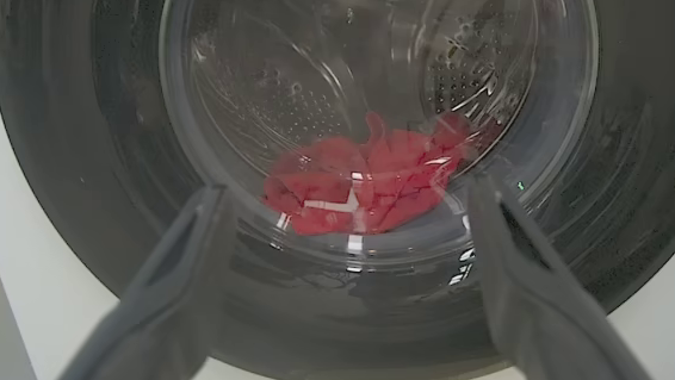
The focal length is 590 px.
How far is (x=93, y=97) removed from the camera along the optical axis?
1.169ft

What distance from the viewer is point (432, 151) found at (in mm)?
454

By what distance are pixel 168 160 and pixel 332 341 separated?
0.166 metres

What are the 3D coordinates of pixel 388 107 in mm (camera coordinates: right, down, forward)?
(38, -61, 438)

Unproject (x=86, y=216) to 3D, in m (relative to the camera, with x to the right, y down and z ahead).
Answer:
(-0.155, 0.016, 0.379)

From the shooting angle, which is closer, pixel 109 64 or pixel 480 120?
pixel 109 64

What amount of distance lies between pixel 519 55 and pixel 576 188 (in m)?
0.100

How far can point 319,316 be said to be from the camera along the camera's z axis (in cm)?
42.5

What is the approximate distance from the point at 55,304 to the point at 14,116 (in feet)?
0.520

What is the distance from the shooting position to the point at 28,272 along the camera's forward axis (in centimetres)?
42.7

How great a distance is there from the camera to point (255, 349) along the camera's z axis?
431 mm

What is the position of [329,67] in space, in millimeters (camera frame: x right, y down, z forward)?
(-6, -87, 414)

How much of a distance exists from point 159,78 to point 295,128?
103 millimetres

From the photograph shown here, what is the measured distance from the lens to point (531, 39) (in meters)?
0.391

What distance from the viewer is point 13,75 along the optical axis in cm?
33.0

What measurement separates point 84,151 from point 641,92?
1.127 feet

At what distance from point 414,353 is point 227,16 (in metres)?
0.261

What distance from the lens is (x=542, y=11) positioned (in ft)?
1.215

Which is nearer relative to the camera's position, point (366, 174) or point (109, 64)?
point (109, 64)

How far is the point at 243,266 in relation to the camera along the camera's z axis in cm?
42.2
